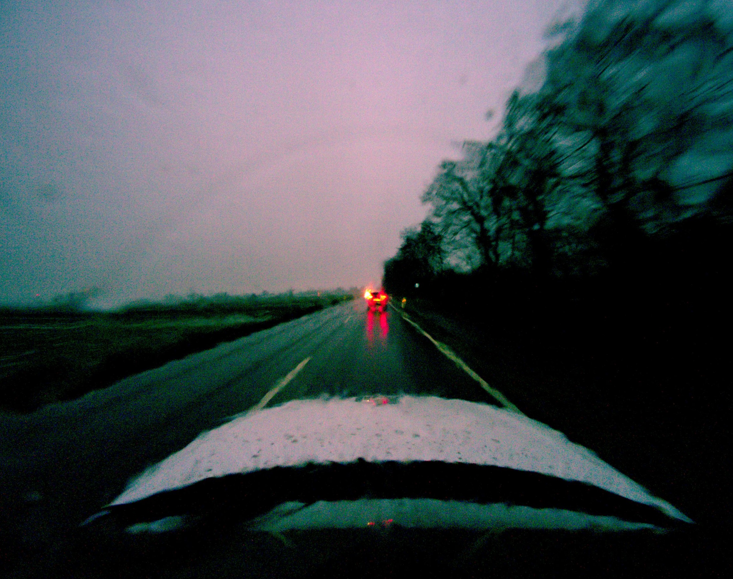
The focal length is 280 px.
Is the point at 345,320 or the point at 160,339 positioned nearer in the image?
the point at 345,320

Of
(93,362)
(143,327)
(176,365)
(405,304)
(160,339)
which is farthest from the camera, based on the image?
(143,327)

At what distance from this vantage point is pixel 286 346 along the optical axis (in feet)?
27.4

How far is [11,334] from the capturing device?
32.4 m

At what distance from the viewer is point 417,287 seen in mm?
41080

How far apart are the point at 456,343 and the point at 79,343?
2773 cm

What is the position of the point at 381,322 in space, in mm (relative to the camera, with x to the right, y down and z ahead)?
(1323, 2705, 23283)

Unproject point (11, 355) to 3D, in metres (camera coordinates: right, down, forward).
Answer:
(-21.66, 4.00, 17.70)

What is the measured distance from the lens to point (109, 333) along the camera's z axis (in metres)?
28.1

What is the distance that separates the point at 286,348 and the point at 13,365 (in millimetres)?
16306

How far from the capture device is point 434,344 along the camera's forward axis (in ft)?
26.6

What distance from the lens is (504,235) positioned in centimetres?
1582

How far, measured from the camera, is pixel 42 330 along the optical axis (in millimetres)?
34818

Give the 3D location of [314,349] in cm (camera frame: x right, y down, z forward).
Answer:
(-140, 161, 761)

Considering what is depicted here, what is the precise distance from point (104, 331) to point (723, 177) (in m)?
42.2

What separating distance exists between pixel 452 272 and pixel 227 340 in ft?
63.1

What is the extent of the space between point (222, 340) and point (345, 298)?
131 ft

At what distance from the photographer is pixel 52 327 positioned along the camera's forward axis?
3898 centimetres

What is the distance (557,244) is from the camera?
26.6 ft

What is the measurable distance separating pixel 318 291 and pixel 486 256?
90.0ft

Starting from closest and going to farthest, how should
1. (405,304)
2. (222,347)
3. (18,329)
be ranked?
1. (222,347)
2. (405,304)
3. (18,329)

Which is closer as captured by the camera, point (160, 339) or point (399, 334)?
point (399, 334)

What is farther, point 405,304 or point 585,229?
point 405,304
